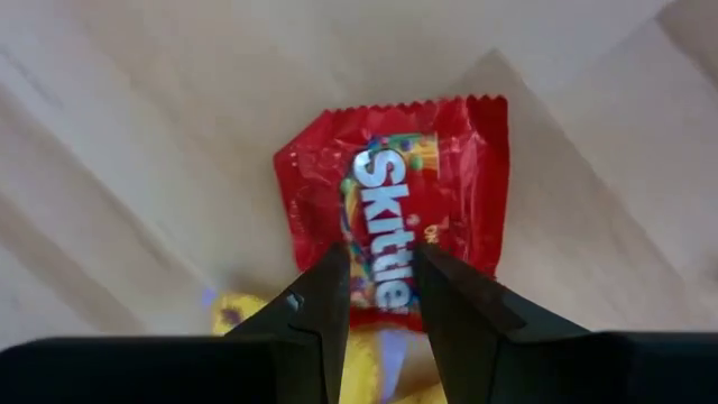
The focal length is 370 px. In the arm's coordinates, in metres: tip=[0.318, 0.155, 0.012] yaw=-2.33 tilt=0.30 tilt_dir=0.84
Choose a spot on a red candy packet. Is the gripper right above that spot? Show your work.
Red candy packet: pixel (393, 172)
Where the gripper would land: (391, 262)
Error right in the picture ≈ -0.002 m
Error up in the picture ≈ 0.027 m
Picture right, in the arm's axes = (cos(yaw), sin(yaw)) = (cos(-2.33), sin(-2.33)) = (-0.688, -0.725)
Picture up, in the arm's axes = (-sin(yaw), cos(yaw)) = (0.725, -0.688)
Move = error right * picture right + error up * picture up = -0.002 * (-0.688, -0.725) + 0.027 * (0.725, -0.688) = (0.021, -0.017) m
New position = tip + move = (0.318, 0.155) + (0.021, -0.017) = (0.339, 0.138) m
Length of the move = sqrt(0.021^2 + (-0.017)^2) = 0.027 m
Lined up (within 0.02 m)? 0.027 >= 0.02, so no
